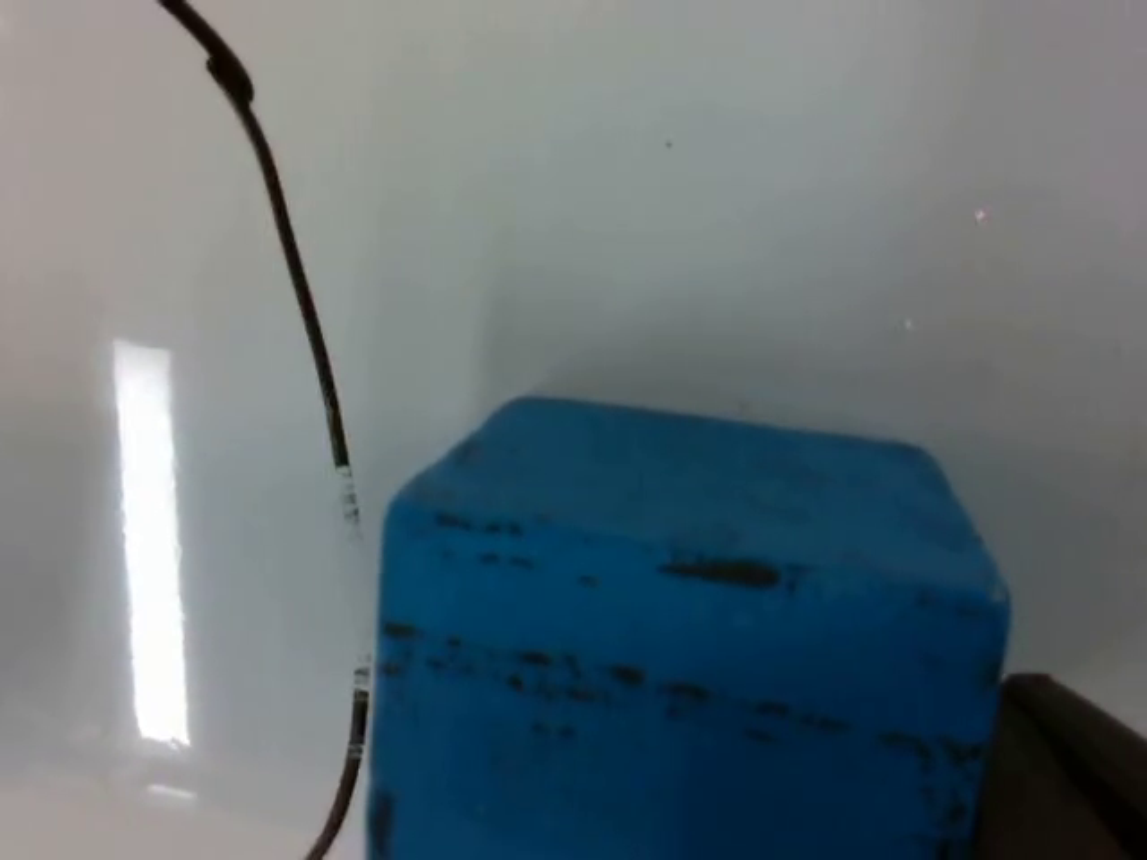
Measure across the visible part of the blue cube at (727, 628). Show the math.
True size ~ 5.2 cm
Opposite edges: (380, 628), (1006, 628)
Size in pixels = 1006 - 380 = 626 px
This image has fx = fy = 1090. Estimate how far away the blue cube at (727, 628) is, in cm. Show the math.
Depth = focal length * true size / size in pixels = 1090 * 5.2 / 626 = 9.1 cm
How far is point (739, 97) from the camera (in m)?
0.13
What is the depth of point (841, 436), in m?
0.13
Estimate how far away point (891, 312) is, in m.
0.13
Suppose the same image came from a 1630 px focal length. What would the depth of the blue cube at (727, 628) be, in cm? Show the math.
Depth = focal length * true size / size in pixels = 1630 * 5.2 / 626 = 13.5 cm
